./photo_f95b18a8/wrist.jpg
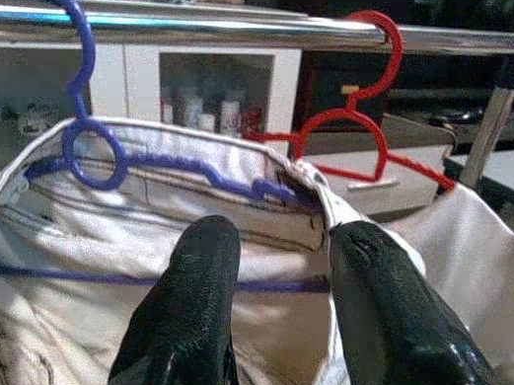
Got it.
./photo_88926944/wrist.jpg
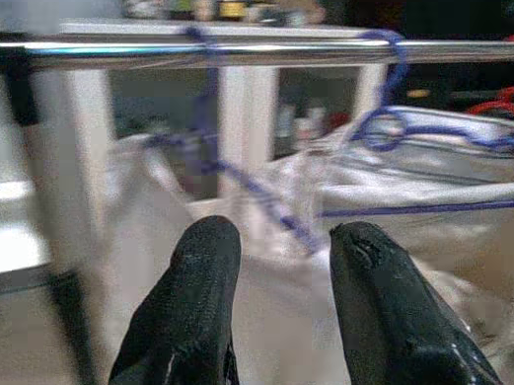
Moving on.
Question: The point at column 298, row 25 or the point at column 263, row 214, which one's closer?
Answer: The point at column 263, row 214.

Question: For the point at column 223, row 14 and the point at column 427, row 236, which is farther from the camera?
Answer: The point at column 223, row 14.

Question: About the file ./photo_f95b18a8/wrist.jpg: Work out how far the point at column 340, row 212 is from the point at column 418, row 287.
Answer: Approx. 0.117 m.

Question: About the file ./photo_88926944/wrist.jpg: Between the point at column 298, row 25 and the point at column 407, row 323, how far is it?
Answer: Approx. 0.893 m.

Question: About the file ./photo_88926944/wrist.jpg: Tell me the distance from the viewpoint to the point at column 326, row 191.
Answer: Approx. 0.400 m.

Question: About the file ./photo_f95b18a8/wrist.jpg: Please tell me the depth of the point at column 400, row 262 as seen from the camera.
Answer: Approx. 0.075 m.

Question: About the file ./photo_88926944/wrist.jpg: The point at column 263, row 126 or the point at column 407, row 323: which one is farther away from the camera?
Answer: The point at column 263, row 126.

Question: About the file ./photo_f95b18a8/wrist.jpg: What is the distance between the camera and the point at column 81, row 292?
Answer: Approx. 0.272 m.

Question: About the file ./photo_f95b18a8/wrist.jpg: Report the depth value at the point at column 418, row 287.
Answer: Approx. 0.068 m.

